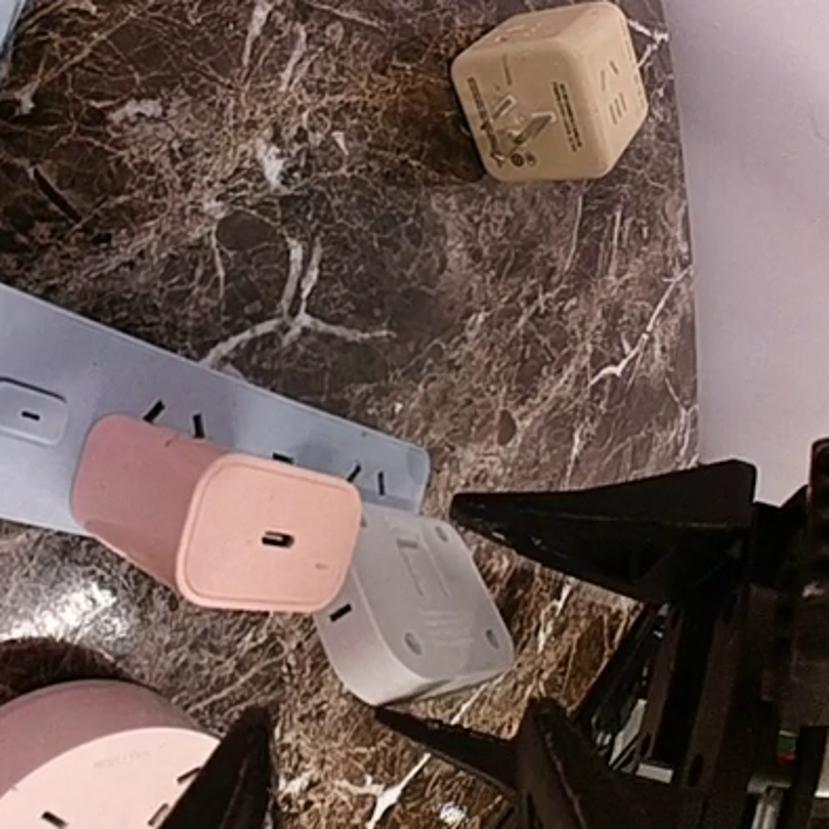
Working rightmost-first in the camera view, which should be grasped before the other, the small white adapter @ (414, 628) or the beige cube adapter @ (550, 87)?
Answer: the beige cube adapter
A caption banner slides in from one edge of the photo. From which edge, bottom or top, must it come to cover the beige cube adapter @ (550, 87) before the small white adapter @ (414, 628)?
Answer: top
If you nudge a selection box from the small white adapter @ (414, 628) to the beige cube adapter @ (550, 87) on this image using arrow keys, do you press left or right?
Answer: right
If depth keying removed only the more distant of the beige cube adapter @ (550, 87) and the small white adapter @ (414, 628), would the small white adapter @ (414, 628) disappear from the picture?
Answer: no
